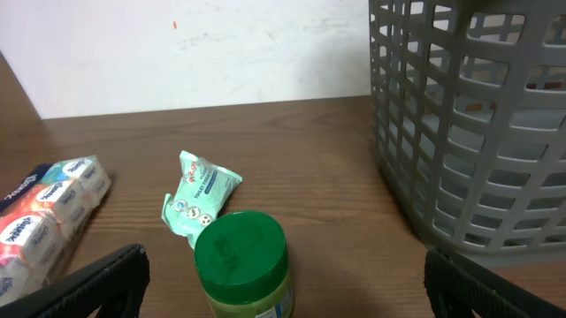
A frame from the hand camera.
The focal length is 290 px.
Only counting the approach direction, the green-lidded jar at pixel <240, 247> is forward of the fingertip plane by 8.5 centimeters.
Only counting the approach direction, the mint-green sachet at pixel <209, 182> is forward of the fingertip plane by 22.1 centimeters.
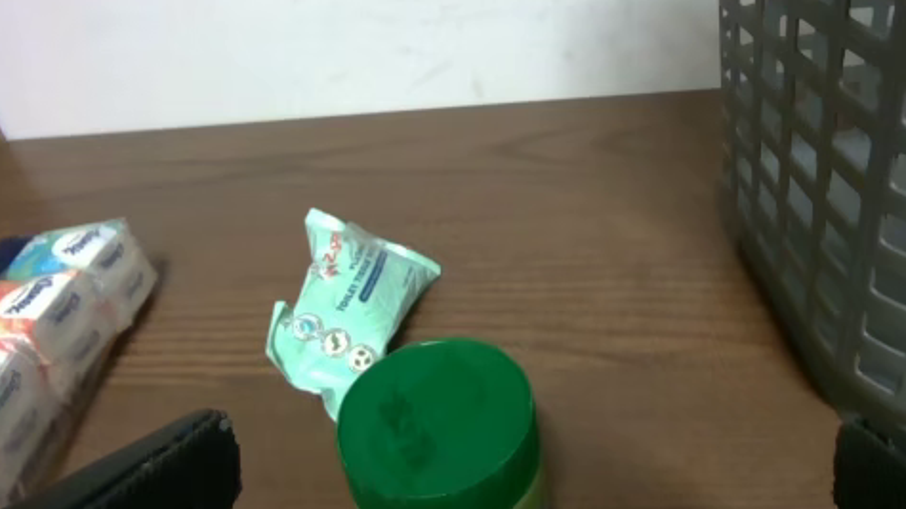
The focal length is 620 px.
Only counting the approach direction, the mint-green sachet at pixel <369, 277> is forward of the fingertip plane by 22.0 centimeters.
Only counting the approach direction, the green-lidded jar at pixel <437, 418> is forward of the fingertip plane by 8.4 centimeters.
